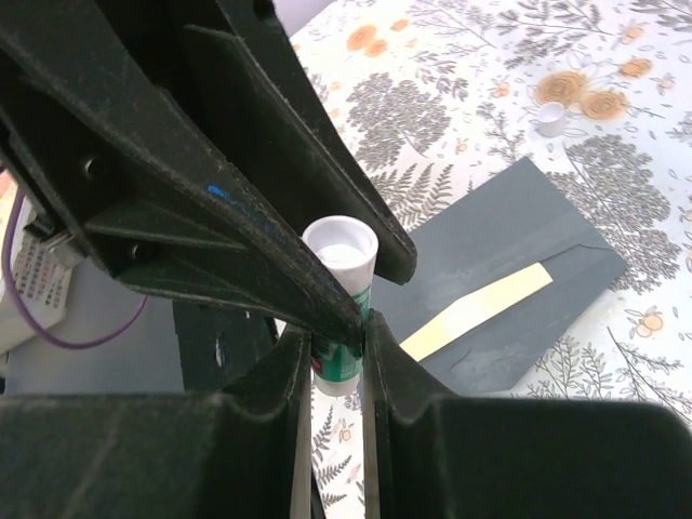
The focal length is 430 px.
- What's the distance to the spot at (529, 227) from the camera position? Tell me briefly.
- Approximately 33.3 cm.
- The spot at (146, 23) is how far from the camera? Tell me briefly.
- 10.9 cm or so.
- closer to camera: the spot at (221, 120) or the spot at (612, 16)? Tell me briefly.
- Closer: the spot at (221, 120)
